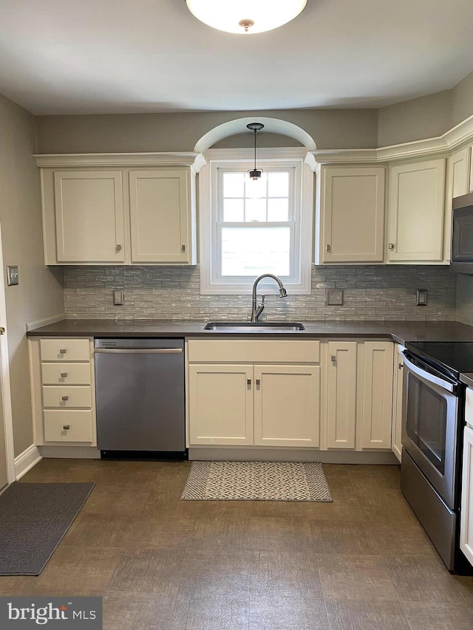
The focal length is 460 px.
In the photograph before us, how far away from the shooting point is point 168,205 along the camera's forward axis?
10.8ft

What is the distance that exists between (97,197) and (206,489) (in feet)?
6.95

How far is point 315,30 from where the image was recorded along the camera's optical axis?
6.98 feet

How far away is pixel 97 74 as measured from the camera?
8.54ft

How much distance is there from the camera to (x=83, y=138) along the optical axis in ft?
10.8

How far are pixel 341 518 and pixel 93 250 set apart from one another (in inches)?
94.1

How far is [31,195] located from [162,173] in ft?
2.99

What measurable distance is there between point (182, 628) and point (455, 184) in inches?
109

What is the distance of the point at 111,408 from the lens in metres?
3.10

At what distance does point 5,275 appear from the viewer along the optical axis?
9.20 feet

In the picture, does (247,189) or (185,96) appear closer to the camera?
(185,96)

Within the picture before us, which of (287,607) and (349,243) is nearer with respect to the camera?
(287,607)

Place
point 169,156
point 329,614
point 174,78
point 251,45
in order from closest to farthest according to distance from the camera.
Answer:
point 329,614 < point 251,45 < point 174,78 < point 169,156

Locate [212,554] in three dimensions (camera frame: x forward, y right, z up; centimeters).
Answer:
(215, -11, -112)

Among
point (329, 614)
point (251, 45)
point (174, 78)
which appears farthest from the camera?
point (174, 78)

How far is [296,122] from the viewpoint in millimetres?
3232

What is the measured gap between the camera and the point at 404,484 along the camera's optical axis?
8.59 ft

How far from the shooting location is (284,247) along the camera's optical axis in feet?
12.0

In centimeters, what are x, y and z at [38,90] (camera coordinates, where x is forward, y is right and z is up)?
(283, -122, 138)

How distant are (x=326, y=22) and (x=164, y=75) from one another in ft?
3.27

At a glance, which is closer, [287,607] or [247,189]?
[287,607]

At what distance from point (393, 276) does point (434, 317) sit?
0.43 meters

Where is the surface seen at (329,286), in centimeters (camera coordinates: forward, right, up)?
(358, 73, 22)
